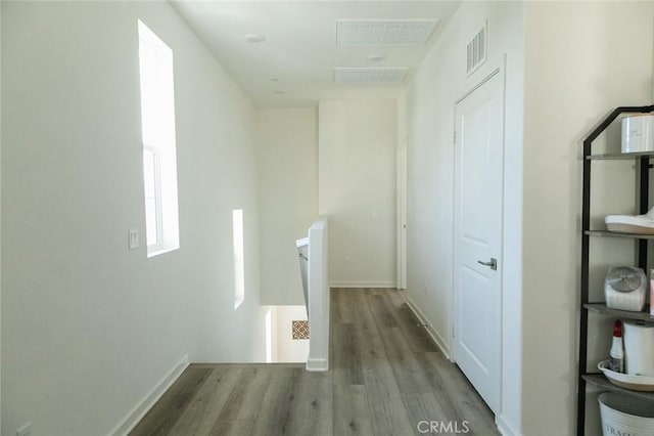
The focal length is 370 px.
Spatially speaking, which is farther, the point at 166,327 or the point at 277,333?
the point at 277,333

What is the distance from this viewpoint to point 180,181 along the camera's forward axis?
10.4 ft

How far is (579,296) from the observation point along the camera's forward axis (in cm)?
201

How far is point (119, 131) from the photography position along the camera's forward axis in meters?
2.22

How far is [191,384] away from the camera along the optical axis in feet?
9.28

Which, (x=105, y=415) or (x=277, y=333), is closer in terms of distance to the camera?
(x=105, y=415)

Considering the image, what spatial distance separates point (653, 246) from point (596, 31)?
1195 mm

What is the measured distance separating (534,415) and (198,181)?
325 centimetres

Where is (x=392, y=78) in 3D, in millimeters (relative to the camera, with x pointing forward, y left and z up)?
(4703, -841, 1779)

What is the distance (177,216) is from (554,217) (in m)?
2.71

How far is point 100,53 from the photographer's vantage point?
2.04m

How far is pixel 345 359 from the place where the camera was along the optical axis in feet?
10.6

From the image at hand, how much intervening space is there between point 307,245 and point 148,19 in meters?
2.18

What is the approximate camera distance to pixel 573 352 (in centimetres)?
203

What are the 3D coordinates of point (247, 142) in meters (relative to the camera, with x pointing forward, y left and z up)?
(5.80, 1.25, 1.18)

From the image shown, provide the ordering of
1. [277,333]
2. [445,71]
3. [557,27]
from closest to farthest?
[557,27], [445,71], [277,333]

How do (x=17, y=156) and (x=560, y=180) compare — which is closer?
(x=17, y=156)

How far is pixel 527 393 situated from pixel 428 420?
0.63 m

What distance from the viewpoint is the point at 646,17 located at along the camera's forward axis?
1967mm

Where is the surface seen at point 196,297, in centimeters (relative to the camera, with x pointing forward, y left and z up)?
(354, 125, -76)

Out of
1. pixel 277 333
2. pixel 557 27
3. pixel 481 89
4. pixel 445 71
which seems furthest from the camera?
pixel 277 333

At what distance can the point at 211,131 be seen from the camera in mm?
4070

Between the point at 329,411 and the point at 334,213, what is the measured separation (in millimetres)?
3827
